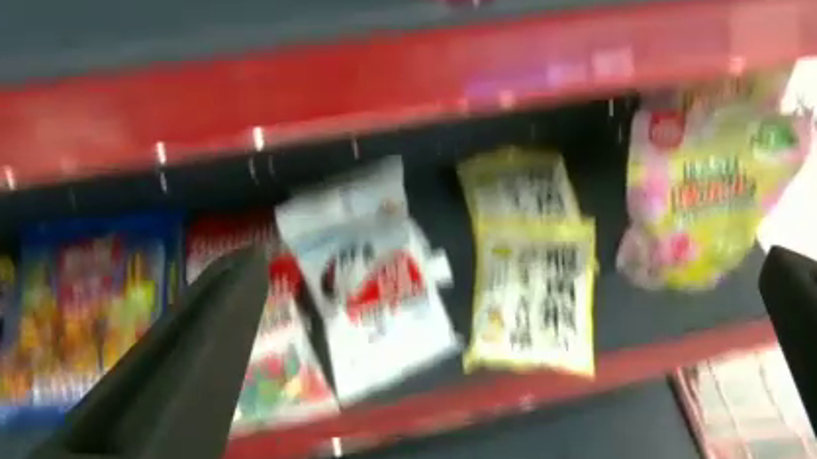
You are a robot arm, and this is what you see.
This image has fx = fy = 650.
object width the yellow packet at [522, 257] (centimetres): 12.3
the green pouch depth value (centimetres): 60.6
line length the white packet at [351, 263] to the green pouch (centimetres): 36.9
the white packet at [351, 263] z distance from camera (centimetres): 67.0
